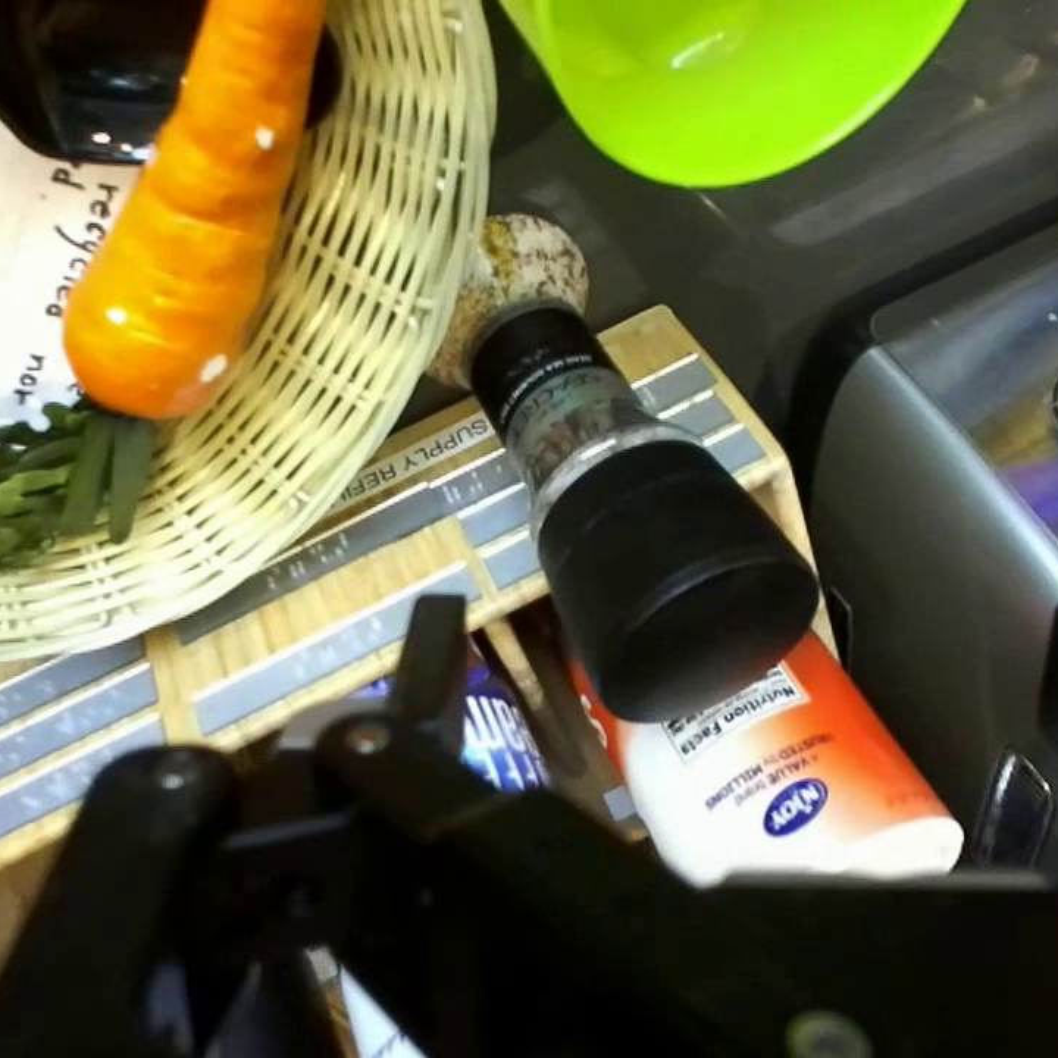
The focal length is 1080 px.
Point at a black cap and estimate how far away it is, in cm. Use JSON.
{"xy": [672, 573], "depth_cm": 23.7}
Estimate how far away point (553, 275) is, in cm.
32.4
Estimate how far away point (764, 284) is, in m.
0.385
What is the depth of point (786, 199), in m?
0.361
